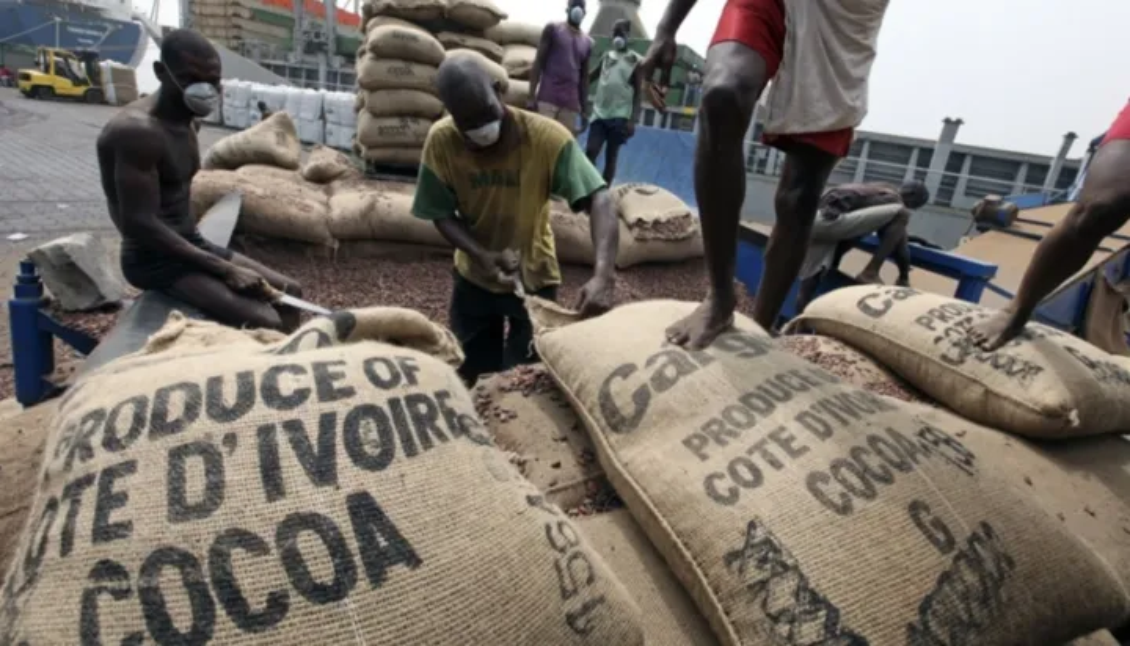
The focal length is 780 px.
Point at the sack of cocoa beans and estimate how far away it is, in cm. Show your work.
Location: (258, 146)
Edges: (201, 162), (297, 137)
Size in the image = √((297 − 201)² + (162 − 137)²) = 99 px
Real size ≈ 59.2 cm
Distance from the camera = focal length × real size ÷ size in the image = 780 × 59.2 ÷ 99 = 466.4 cm
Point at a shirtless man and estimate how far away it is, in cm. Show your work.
Location: (164, 193)
Edges: (164, 39), (217, 319)
Size in the image = √((217 − 164)² + (319 − 39)²) = 285 px
Real size ≈ 87.2 cm
Distance from the camera = focal length × real size ÷ size in the image = 780 × 87.2 ÷ 285 = 238.7 cm
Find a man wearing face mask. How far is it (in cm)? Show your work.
Location: (507, 215)
Edges: (473, 61), (529, 359)
Size in the image = √((529 − 473)² + (359 − 61)²) = 303 px
Real size ≈ 92.8 cm
Distance from the camera = focal length × real size ÷ size in the image = 780 × 92.8 ÷ 303 = 238.9 cm
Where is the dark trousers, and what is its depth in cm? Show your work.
Location: (492, 328)
Edges: (457, 273), (503, 369)
Size in the image = √((503 − 457)² + (369 − 273)²) = 106 px
Real size ≈ 35.6 cm
Distance from the camera = focal length × real size ÷ size in the image = 780 × 35.6 ÷ 106 = 262.0 cm
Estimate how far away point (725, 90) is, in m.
1.56
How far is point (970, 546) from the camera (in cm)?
128.7
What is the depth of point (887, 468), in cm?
134.5
